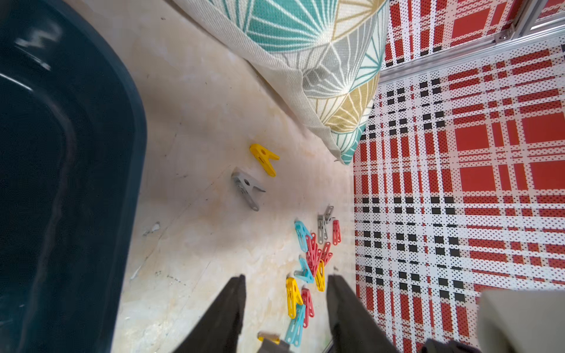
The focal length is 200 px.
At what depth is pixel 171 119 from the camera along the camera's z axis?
179 millimetres

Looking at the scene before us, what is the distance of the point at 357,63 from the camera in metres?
0.21

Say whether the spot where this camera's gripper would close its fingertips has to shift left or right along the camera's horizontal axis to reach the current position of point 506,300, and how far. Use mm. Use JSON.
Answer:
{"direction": "right", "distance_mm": 65}

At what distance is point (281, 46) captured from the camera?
16.4cm

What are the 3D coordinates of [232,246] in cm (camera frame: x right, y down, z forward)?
(-6.1, 7.7, 22.8)

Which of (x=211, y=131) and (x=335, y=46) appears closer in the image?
(x=335, y=46)

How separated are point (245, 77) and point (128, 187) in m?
0.21

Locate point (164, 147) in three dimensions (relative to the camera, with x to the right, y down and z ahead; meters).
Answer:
(-0.105, -0.022, 0.172)

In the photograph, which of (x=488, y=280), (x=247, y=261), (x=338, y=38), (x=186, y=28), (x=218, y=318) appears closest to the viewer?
(x=218, y=318)

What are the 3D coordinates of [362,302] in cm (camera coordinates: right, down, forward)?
(26.2, 40.7, 67.5)

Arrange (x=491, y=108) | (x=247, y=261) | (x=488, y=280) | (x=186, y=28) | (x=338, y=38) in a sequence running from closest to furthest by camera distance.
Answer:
(x=338, y=38) → (x=186, y=28) → (x=247, y=261) → (x=488, y=280) → (x=491, y=108)

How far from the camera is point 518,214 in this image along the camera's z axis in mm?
510

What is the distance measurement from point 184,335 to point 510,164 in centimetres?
80.0

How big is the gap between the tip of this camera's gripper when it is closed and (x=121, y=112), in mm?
115

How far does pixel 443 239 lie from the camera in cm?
58.7

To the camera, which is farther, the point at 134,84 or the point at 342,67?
the point at 342,67

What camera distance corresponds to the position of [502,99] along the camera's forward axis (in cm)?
56.3

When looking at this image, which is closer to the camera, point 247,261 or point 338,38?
point 338,38

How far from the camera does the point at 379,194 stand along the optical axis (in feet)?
2.31

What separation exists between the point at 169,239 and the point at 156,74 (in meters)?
0.13

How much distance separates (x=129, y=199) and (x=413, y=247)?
743 mm

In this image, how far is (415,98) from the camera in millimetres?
686

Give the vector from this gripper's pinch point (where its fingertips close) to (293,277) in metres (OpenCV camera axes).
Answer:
(0.014, 0.112, 0.239)

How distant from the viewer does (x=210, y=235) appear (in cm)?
20.5

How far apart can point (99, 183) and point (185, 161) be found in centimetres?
8.1

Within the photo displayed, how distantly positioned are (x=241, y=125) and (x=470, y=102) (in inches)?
28.58

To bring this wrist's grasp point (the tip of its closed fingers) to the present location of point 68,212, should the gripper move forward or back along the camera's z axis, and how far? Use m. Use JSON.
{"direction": "forward", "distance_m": 0.019}
